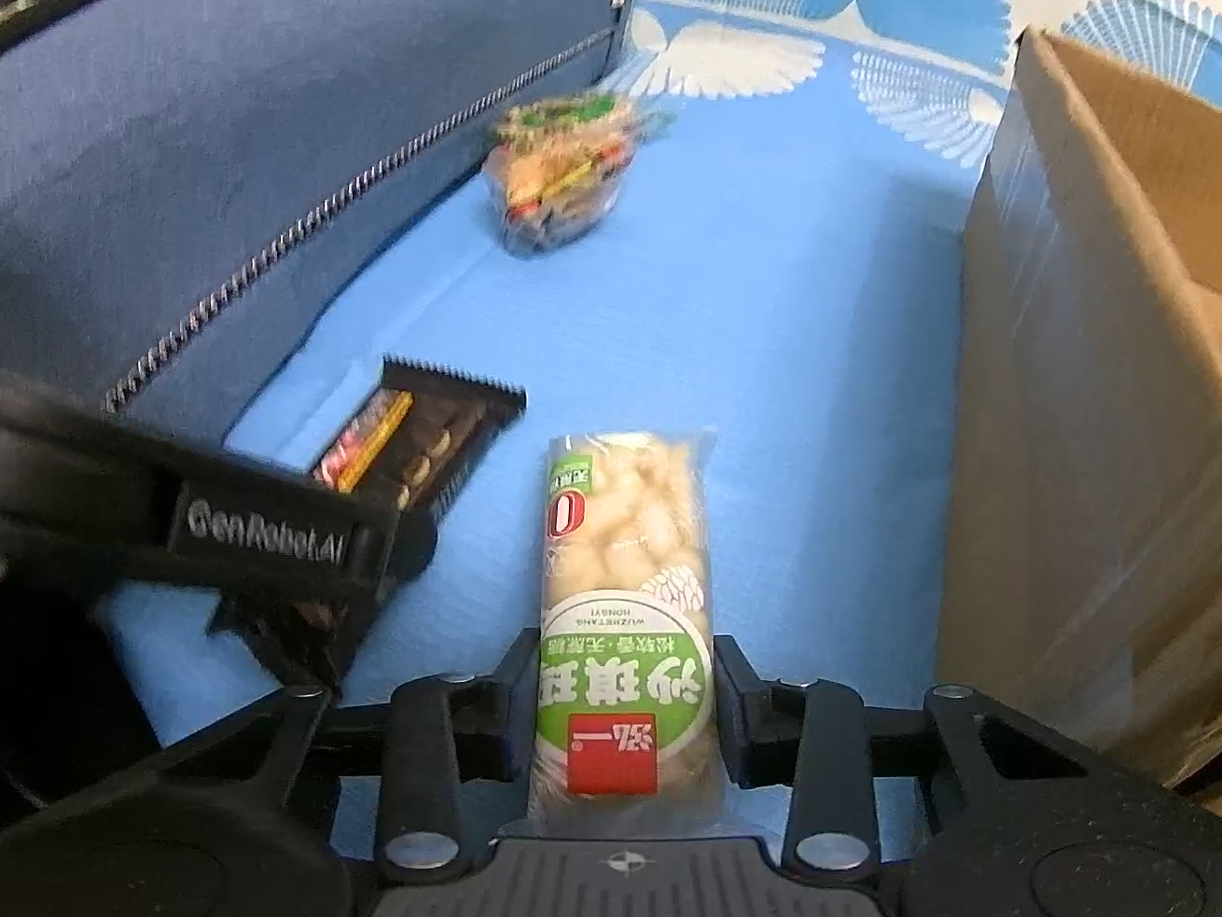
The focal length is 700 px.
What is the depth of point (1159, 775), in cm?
6.6
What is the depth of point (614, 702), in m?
0.120
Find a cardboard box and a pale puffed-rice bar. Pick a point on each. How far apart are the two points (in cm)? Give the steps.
Cardboard box: pixel (1131, 438), depth: about 9.7 cm
Pale puffed-rice bar: pixel (627, 606), depth: about 13.1 cm
Gap across the image: about 9.2 cm
Depth gap = 13.1 - 9.7 = 3.4 cm
Distance = sqrt(gap across the image^2 + depth gap^2) = sqrt(9.2^2 + 3.4^2) = 9.8 cm
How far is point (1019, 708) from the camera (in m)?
0.116
